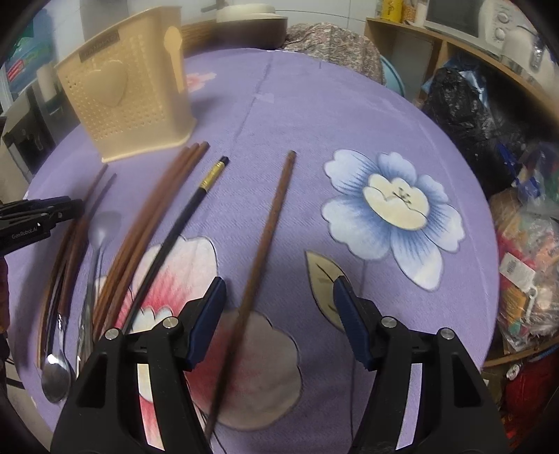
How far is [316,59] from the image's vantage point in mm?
388

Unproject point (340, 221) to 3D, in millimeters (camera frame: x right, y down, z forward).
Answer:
(43, -3, 151)

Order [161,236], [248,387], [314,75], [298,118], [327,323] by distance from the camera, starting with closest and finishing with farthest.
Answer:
[248,387]
[327,323]
[161,236]
[298,118]
[314,75]

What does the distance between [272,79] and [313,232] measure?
12.07 inches

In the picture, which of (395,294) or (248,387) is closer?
(248,387)

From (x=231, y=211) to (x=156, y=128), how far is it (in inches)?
5.21

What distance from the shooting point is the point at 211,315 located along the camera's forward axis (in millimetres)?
88

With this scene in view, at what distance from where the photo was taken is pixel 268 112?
23.8 centimetres

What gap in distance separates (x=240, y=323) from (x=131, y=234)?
0.11 m

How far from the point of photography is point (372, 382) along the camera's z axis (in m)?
0.09

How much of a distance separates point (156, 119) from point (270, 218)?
0.520 feet

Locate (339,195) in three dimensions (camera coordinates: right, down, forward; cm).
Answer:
(4.7, -2.4, 16.5)

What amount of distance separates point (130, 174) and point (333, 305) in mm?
225

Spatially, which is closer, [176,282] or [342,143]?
[176,282]

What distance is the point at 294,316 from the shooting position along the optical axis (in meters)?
0.12

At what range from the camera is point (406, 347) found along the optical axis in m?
0.06

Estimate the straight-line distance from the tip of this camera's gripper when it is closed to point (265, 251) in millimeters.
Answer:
24

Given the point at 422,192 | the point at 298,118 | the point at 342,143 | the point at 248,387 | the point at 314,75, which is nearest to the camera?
the point at 248,387

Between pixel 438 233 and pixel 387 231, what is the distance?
53 mm

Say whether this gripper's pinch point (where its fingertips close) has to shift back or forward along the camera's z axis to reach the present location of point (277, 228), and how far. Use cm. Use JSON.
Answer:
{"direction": "forward", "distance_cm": 1.9}

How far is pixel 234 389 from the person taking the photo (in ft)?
0.30

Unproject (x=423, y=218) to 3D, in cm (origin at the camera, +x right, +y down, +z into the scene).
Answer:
(12.2, -0.6, 15.3)

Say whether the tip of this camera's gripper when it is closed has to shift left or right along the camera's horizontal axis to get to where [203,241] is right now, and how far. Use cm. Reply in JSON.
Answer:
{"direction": "left", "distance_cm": 5.4}

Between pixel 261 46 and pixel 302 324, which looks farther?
pixel 261 46

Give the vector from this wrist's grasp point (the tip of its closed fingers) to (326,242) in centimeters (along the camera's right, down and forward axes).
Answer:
(3.0, -2.5, 1.3)

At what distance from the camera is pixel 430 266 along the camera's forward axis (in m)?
0.13

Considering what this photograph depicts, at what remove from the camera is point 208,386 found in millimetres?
90
